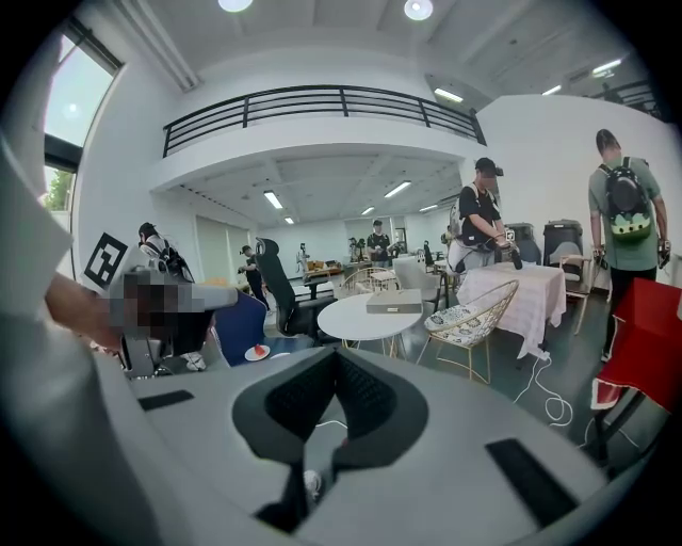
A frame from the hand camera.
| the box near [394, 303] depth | 65 centimeters |
